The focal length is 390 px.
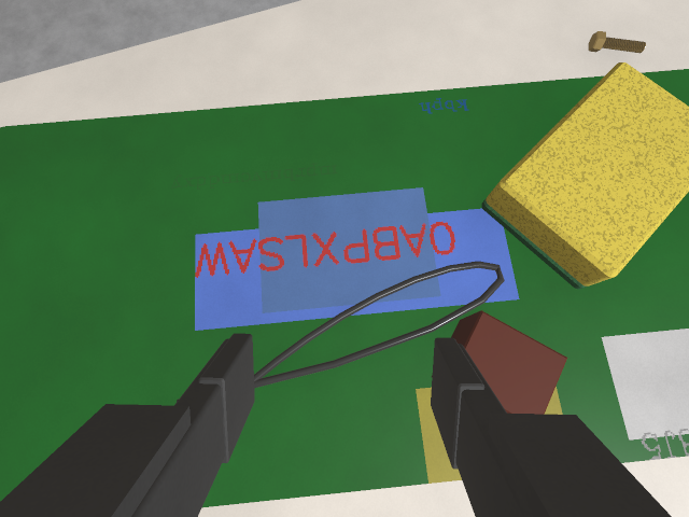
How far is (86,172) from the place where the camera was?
0.698 feet

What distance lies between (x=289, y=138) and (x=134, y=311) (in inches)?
4.73

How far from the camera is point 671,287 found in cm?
19.4

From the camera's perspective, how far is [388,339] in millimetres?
188

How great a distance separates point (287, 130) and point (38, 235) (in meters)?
0.14

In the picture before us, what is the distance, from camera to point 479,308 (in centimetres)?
19.2

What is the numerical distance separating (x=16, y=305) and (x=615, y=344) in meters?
0.29

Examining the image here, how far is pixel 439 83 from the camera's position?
228 mm

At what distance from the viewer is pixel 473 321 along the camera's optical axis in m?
0.16

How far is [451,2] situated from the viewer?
24.4cm

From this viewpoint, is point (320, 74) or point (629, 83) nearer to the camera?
point (629, 83)

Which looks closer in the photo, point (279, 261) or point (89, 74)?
point (279, 261)

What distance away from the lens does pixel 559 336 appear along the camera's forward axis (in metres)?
0.19

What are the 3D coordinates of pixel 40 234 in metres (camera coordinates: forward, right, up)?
(0.203, -0.157, 0.013)

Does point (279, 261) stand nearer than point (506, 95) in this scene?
Yes

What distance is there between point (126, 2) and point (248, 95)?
54.90 inches

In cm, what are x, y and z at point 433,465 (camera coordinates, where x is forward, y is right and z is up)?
(17.3, 3.9, -9.1)
